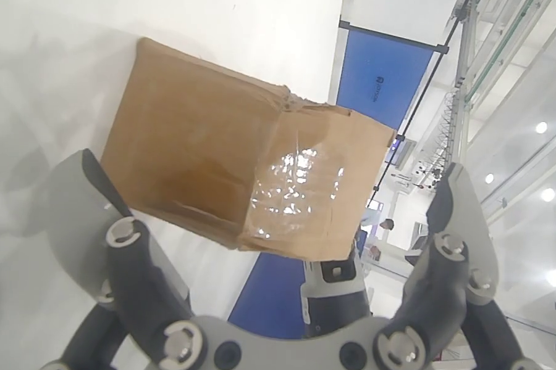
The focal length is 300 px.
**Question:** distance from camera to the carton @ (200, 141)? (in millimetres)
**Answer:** About 125 millimetres from the camera.

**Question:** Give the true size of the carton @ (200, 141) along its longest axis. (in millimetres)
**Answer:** I'd put the carton @ (200, 141) at 127 millimetres.

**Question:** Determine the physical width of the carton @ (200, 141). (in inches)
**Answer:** It's about 2.7 inches across.

